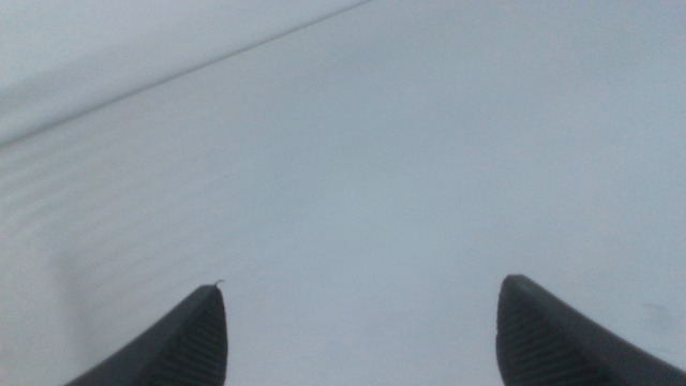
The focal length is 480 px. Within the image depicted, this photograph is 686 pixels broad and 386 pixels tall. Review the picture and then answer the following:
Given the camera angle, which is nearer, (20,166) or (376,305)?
(376,305)

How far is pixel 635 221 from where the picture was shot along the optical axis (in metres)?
0.379

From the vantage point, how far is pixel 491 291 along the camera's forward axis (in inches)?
14.22

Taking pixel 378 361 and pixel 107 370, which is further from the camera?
pixel 378 361

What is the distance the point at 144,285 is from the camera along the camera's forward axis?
37.7 cm

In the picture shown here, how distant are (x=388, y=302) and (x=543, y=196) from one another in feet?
0.502

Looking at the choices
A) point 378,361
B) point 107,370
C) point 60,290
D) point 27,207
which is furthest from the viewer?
point 27,207

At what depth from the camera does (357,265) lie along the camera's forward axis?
0.376 metres

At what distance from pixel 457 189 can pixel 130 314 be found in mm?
273

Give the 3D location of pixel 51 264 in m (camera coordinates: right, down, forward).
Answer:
(-0.235, 0.055, 0.387)

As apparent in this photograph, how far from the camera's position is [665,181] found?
1.285 ft

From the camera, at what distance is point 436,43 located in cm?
46.5

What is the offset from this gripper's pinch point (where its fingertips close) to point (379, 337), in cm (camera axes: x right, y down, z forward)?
(1.9, 7.4, 23.2)

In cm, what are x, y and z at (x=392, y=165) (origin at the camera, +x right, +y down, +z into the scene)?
(3.8, -2.5, 41.2)

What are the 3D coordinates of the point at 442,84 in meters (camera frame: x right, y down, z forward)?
(0.086, -0.102, 0.445)

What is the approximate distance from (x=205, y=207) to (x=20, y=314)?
0.156m

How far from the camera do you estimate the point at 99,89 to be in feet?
1.421

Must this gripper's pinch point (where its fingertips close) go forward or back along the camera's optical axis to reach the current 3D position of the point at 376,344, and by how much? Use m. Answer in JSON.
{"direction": "forward", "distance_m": 0.230}

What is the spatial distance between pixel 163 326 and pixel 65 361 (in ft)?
1.046

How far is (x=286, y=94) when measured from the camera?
1.474ft

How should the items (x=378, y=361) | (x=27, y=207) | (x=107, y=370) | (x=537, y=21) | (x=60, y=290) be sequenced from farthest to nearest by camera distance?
(x=537, y=21), (x=27, y=207), (x=60, y=290), (x=378, y=361), (x=107, y=370)

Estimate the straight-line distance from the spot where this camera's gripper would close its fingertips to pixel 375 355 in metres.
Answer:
0.243

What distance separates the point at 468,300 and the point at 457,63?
0.223 m

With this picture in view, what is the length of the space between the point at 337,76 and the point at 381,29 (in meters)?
0.070

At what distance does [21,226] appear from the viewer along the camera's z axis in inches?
15.91

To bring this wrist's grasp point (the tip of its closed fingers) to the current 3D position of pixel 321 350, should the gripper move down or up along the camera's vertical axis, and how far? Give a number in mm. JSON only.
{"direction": "down", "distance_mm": 83}

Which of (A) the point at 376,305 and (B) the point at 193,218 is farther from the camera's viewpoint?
(B) the point at 193,218
